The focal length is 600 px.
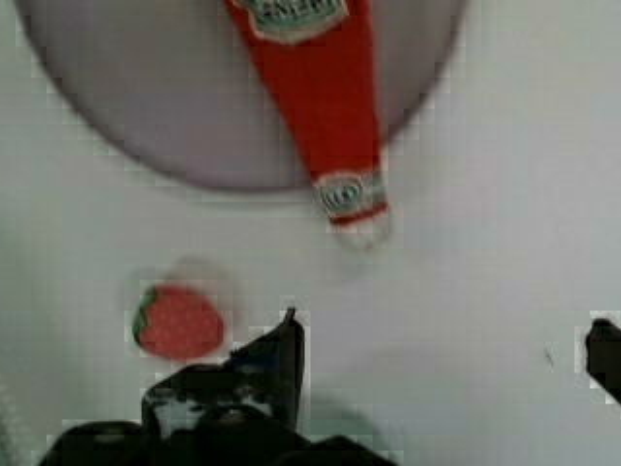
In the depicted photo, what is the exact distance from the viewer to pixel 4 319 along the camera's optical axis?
1.079ft

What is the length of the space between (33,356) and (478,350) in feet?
0.780

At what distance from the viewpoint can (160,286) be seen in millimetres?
330

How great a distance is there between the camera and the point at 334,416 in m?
0.318

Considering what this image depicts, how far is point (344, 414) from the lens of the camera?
0.318 metres

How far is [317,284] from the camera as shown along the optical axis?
0.330 metres

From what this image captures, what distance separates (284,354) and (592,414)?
0.251 meters

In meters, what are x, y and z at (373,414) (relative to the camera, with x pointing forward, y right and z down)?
(0.317, 0.033, 0.096)

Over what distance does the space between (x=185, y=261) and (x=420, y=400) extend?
14.8cm

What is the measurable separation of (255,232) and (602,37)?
226 millimetres

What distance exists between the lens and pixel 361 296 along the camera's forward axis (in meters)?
0.328

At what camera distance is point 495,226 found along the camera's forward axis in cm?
33.4

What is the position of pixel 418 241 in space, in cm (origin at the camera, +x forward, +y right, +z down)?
(33.3, 6.0, 0.5)

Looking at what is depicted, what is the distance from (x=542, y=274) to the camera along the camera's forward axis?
327 mm

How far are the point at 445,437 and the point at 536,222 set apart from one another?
128 mm

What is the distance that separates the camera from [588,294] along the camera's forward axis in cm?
32.4

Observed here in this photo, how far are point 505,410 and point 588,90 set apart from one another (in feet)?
0.608

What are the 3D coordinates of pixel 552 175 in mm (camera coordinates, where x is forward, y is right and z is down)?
(336, 137, -32)
